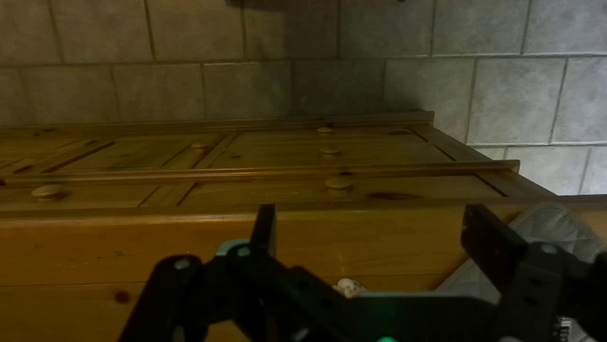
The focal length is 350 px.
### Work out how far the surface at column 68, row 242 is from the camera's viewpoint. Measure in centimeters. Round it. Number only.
41

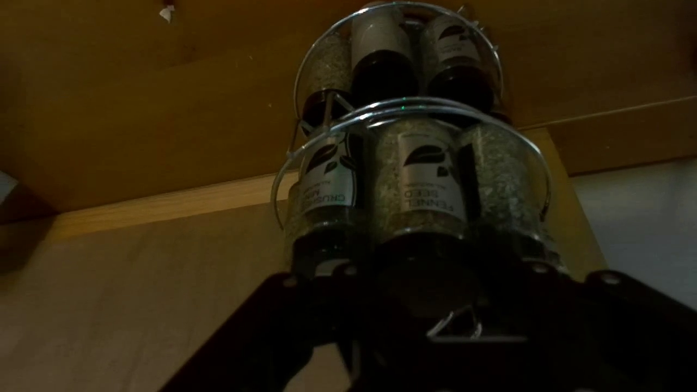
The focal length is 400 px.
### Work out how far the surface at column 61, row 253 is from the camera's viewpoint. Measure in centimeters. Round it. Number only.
49

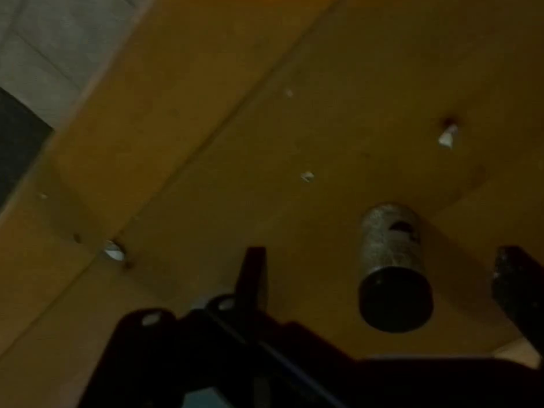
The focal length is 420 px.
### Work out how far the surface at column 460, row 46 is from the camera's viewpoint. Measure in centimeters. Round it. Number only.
25

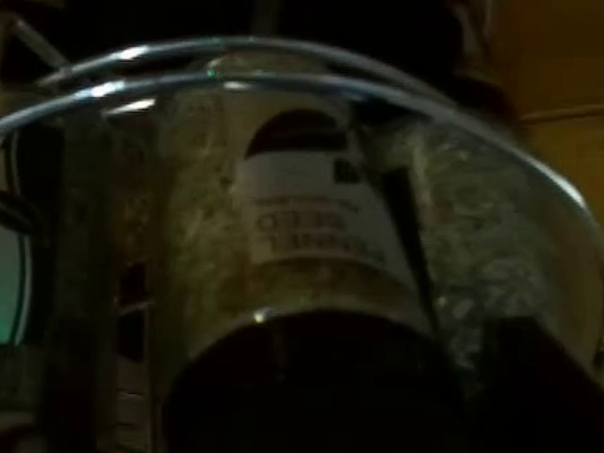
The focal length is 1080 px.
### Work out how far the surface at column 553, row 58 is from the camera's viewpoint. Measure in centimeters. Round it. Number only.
40

